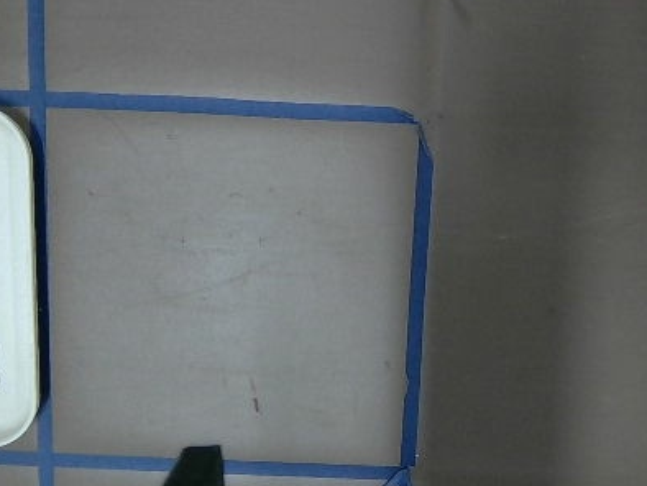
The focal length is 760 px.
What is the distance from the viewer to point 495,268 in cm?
48.2

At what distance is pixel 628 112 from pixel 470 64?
103 millimetres

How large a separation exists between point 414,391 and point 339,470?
7.5cm

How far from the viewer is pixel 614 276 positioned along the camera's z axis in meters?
0.476

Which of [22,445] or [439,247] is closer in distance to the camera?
[439,247]

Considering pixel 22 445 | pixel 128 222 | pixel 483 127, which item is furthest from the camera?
pixel 22 445

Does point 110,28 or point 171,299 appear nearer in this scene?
point 110,28

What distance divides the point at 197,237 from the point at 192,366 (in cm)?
8.7

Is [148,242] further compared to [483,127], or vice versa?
[148,242]

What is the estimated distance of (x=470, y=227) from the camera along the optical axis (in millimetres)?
477

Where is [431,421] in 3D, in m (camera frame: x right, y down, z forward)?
(0.071, 0.118, 0.510)

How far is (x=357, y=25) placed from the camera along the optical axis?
1.491 feet

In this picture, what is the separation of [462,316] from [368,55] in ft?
0.580

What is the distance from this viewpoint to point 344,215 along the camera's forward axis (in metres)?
0.483

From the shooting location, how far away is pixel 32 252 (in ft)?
1.638

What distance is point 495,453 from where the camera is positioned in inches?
20.13

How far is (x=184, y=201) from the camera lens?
1.605 ft

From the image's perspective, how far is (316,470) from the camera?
1.722ft

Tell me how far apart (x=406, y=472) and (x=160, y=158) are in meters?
0.261

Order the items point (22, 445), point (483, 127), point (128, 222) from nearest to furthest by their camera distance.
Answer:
point (483, 127)
point (128, 222)
point (22, 445)

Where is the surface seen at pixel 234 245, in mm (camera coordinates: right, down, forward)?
(-56, 1, 493)

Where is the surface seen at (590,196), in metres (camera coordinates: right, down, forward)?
(0.168, -0.029, 0.466)

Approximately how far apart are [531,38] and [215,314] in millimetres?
265
